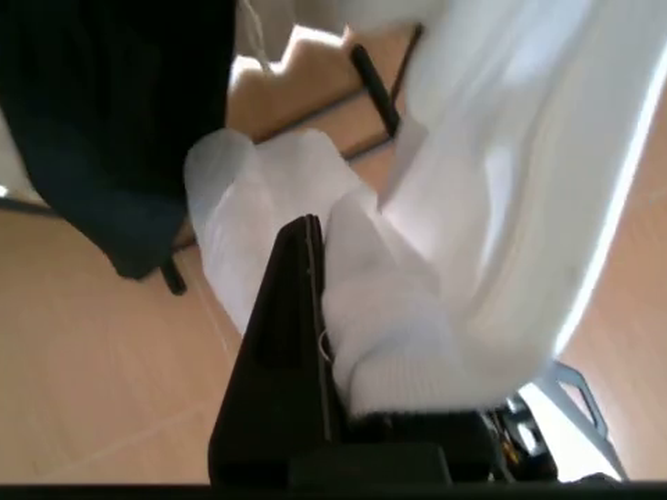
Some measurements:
Range to point (3, 184), in metres? Digits only.
Answer: 1.25
Give the 3D distance separating point (389, 40) and point (645, 240). (in metres) Digits only.
Answer: 0.89
is point (389, 40) closer than 2 m to the camera
Reply YES or NO.
Answer: YES
What is the distance between the camera and point (663, 370), in metres? Digits only.
Answer: 1.26
